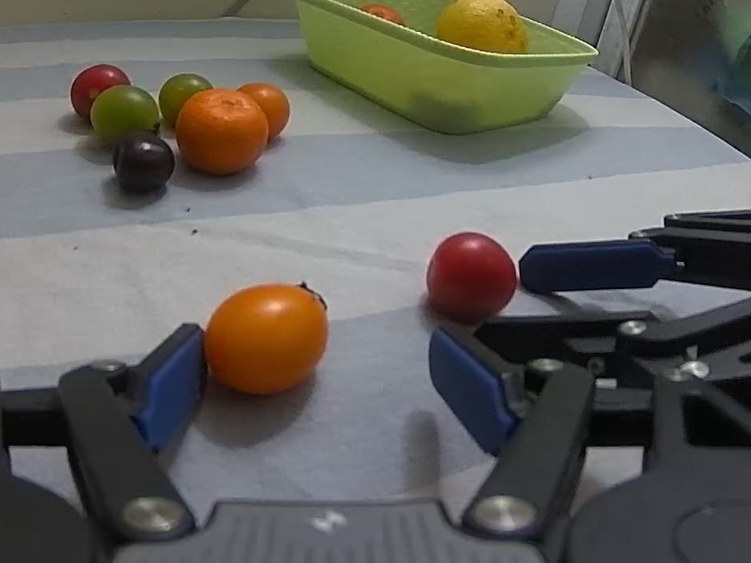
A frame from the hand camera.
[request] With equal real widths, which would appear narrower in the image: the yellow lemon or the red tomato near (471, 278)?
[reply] the yellow lemon
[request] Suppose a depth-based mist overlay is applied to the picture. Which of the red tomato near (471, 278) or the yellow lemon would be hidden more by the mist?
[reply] the yellow lemon
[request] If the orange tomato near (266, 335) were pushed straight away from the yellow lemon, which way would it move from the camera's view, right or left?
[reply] left
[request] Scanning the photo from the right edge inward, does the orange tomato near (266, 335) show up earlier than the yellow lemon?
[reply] no
